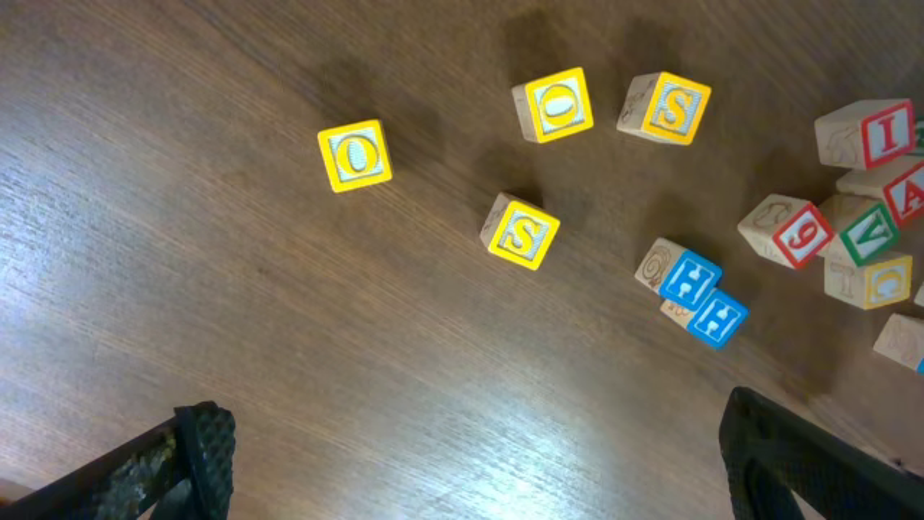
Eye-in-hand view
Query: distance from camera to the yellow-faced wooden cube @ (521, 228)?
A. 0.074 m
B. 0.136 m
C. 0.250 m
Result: C.
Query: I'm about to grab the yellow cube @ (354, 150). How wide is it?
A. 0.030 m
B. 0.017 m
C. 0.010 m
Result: A.
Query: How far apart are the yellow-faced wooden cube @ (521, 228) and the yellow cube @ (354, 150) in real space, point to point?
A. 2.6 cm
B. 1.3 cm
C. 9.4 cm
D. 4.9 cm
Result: C.
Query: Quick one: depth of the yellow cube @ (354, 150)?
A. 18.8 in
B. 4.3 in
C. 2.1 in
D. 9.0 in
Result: D.
